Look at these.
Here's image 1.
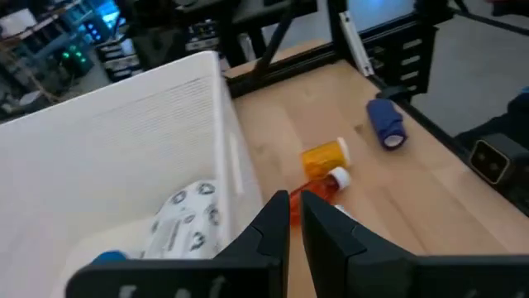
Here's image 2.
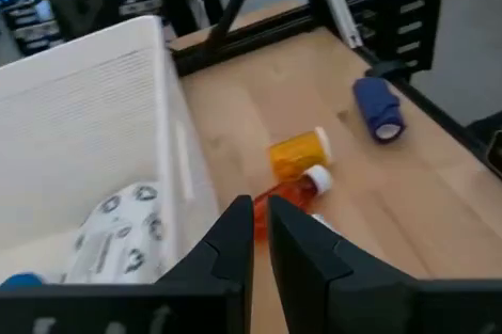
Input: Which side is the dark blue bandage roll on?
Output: Right
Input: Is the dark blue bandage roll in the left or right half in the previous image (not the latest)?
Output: Right
